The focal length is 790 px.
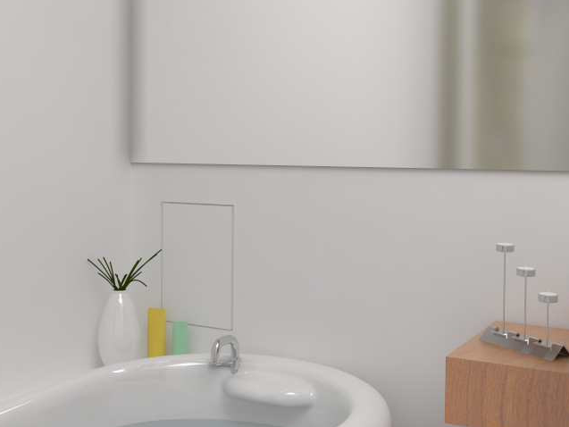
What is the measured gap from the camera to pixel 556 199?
1685 millimetres

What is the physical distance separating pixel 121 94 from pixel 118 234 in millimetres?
390

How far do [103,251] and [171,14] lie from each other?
670 millimetres

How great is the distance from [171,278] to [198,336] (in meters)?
0.18

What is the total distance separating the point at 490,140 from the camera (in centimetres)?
173

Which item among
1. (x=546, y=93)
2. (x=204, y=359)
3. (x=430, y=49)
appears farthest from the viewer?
(x=204, y=359)

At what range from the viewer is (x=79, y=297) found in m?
2.08

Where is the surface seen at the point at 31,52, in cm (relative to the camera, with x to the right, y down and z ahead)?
(-61, -39, 190)

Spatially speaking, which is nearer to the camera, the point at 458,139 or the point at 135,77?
the point at 458,139

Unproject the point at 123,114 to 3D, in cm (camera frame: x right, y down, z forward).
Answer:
(-45, -28, 220)

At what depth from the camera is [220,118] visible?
2078 mm

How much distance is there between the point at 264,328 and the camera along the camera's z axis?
2.06 m

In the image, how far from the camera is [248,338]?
2.09 m

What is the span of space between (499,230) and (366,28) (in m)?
0.56

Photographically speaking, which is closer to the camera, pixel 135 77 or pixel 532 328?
pixel 532 328

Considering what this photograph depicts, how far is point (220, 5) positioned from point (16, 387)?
3.54 ft

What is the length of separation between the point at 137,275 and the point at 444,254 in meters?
0.80

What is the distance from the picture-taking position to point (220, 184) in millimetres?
2101

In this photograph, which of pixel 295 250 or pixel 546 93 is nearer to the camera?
pixel 546 93

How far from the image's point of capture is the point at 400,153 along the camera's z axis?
1.84 meters

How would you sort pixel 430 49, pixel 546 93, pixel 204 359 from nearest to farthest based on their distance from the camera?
1. pixel 546 93
2. pixel 430 49
3. pixel 204 359

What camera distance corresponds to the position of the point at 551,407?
137cm

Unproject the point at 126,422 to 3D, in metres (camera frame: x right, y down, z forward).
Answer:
(-0.37, 0.49, 1.87)
